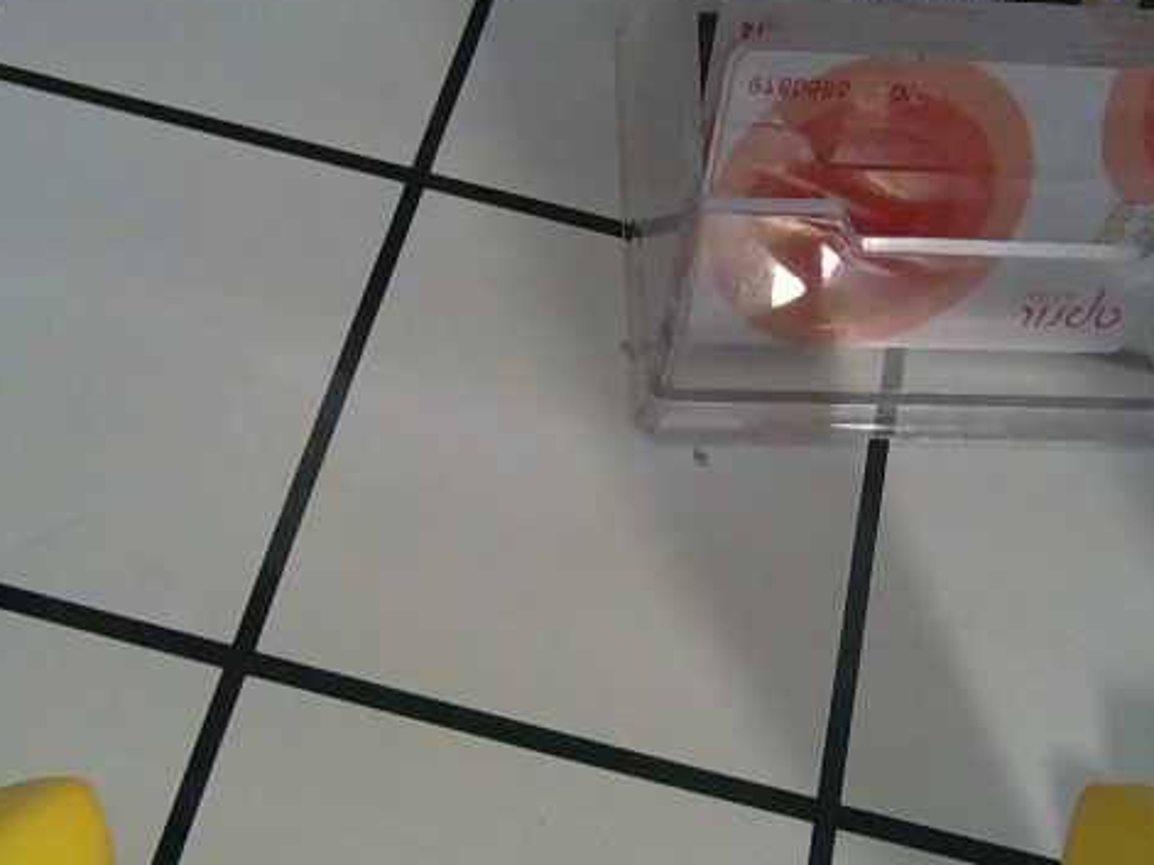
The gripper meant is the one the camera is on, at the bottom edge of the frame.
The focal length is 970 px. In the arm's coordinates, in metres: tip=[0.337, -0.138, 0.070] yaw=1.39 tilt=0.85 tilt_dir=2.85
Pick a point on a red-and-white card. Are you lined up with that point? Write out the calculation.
Red-and-white card: at (944, 180)
Spot straight below the gripper: (534, 844)
Gap right in the image ≈ 0.060 m
Gap up in the image ≈ 0.098 m
Image right, in the arm's axes = (cos(yaw), sin(yaw)) = (cos(1.39), sin(1.39)) = (0.180, 0.984)
Image up, in the arm's axes = (-sin(yaw), cos(yaw)) = (-0.984, 0.180)
Move = gap right · image right + gap up · image up = 0.060 · (0.180, 0.984) + 0.098 · (-0.984, 0.180) = (-0.086, 0.077) m
Goal = tip + move = (0.337, -0.138) + (-0.086, 0.077) = (0.251, -0.061) m
Distance to move = √((-0.086)² + 0.077²) = 0.115 m
Lined up (within 0.02 m)? 0.115 ≥ 0.02, so no
